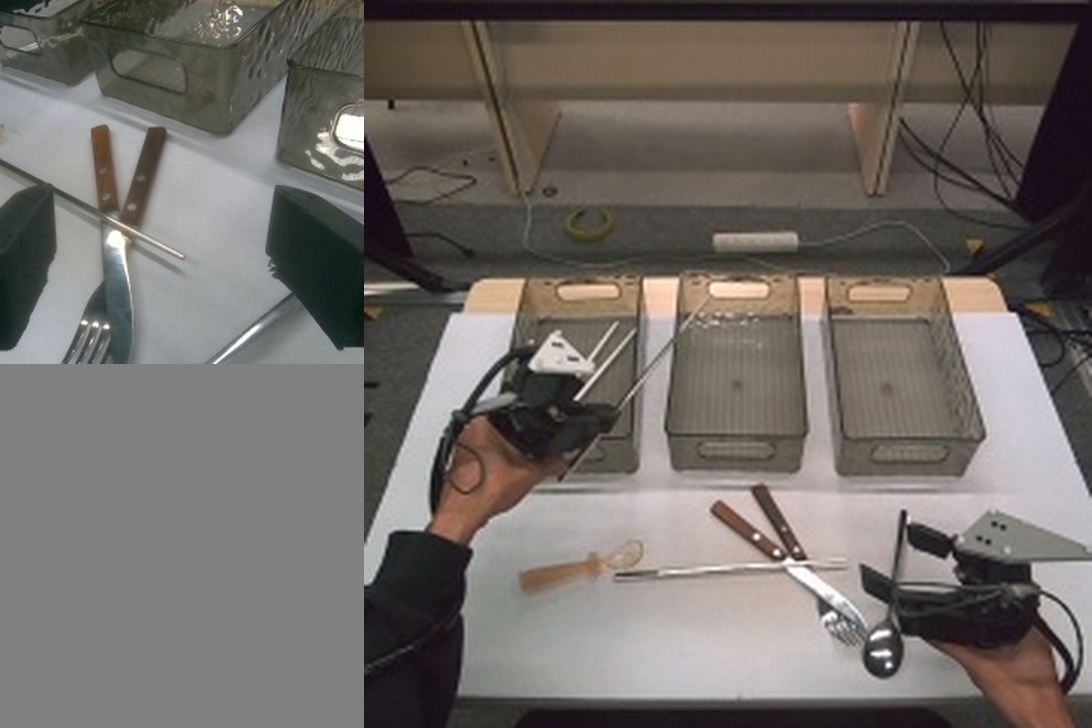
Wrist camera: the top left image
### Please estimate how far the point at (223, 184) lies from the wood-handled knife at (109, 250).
About 94 mm

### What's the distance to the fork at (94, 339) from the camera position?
About 164 mm

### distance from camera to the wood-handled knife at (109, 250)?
About 201 mm

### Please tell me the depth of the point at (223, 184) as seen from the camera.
About 243 mm

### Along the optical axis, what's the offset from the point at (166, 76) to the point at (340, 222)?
About -184 mm

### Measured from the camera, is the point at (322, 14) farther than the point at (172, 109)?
Yes

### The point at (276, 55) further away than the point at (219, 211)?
Yes

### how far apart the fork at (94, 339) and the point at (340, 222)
About 136 mm

